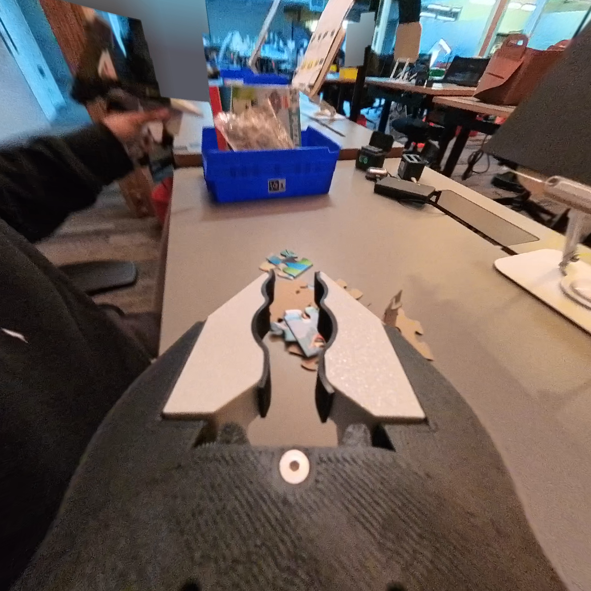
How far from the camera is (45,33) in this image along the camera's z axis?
3.992m

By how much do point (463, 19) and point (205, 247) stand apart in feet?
25.674

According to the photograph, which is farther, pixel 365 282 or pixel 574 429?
pixel 365 282

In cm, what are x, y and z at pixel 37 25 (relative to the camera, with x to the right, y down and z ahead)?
(-406.8, -424.7, 390.3)

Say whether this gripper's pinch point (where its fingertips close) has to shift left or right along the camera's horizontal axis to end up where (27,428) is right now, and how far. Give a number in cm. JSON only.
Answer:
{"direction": "left", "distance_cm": 17.5}

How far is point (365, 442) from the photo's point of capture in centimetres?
5.7

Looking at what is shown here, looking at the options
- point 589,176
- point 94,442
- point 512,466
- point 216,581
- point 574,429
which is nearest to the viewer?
point 216,581

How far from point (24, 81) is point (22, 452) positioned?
5753 millimetres

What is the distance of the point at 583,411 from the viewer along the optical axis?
0.246 m

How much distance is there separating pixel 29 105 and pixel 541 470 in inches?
230.29

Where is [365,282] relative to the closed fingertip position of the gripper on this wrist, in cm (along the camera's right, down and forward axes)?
(10.7, -0.6, 22.5)

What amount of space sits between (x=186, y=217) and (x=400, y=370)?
1.718ft

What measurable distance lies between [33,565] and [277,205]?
568mm

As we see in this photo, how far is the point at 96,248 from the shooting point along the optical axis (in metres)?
1.586

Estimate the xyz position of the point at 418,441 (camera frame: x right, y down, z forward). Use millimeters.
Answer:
(29, 34, 58)

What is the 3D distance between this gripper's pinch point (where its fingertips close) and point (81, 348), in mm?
222

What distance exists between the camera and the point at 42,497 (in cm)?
15.9

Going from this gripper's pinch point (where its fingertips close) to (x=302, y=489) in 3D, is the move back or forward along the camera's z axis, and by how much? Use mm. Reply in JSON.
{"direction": "back", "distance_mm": 106}

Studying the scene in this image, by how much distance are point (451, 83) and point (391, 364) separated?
3662 mm

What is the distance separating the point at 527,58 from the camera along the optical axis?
1.492 m

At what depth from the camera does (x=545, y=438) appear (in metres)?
0.227

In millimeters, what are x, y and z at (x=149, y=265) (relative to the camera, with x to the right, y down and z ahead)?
(-875, -180, 1486)

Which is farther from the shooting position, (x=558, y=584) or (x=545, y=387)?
(x=545, y=387)

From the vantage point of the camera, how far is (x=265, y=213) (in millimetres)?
522

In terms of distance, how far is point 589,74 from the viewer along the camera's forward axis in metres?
0.311

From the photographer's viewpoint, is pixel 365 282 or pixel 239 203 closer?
pixel 365 282

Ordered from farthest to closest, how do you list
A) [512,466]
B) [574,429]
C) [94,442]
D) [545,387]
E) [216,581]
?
[545,387]
[574,429]
[512,466]
[94,442]
[216,581]
